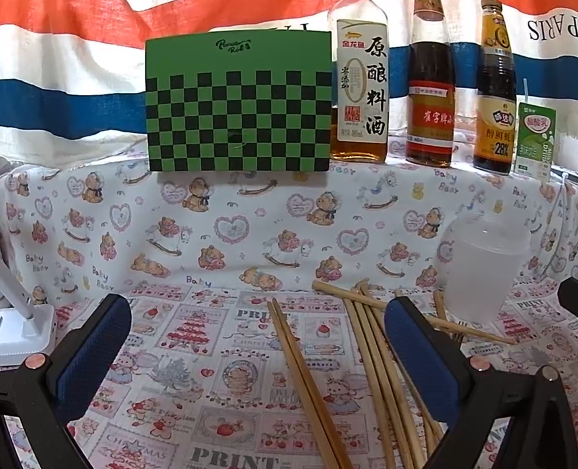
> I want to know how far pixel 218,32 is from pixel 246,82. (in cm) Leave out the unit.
5.5
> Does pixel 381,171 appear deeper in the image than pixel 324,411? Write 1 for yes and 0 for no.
1
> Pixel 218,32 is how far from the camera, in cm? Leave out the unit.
21.4
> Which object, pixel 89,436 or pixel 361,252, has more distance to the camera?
pixel 361,252
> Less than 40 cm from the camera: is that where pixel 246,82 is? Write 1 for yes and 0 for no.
1
